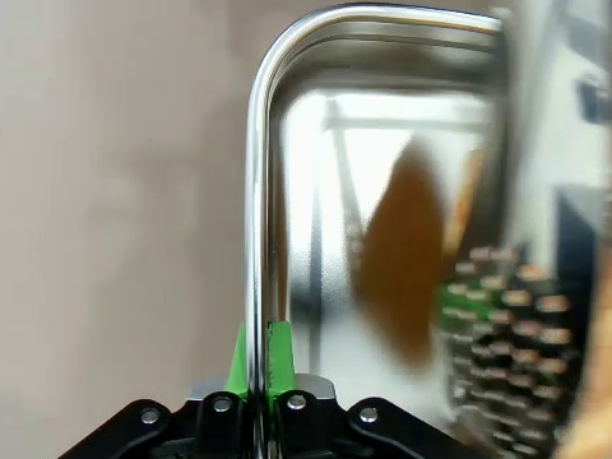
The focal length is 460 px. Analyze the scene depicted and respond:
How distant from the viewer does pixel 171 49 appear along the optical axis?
282 millimetres

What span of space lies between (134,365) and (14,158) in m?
0.169

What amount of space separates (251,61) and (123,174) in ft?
0.366

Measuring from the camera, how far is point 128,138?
28.4 cm

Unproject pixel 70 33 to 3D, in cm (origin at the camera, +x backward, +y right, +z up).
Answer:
(-27.5, -16.3, 13.8)

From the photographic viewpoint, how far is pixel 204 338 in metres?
0.297

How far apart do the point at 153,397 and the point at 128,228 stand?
119 mm

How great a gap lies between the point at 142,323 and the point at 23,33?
0.746 feet

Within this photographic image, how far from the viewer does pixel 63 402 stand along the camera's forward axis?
0.293m

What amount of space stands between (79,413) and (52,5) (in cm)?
30.0

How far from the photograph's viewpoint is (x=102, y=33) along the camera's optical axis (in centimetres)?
27.7

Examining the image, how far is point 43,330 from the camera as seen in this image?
28.8 cm

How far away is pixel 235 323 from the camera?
0.298 metres

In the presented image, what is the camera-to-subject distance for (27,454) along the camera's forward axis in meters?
0.293

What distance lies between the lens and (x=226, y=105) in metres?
0.287

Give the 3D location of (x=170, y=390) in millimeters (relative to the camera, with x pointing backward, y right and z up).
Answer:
(-298, -93, -112)

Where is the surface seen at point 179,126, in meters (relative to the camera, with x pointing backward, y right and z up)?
(-0.286, -0.081, 0.066)

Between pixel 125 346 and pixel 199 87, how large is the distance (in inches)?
7.13
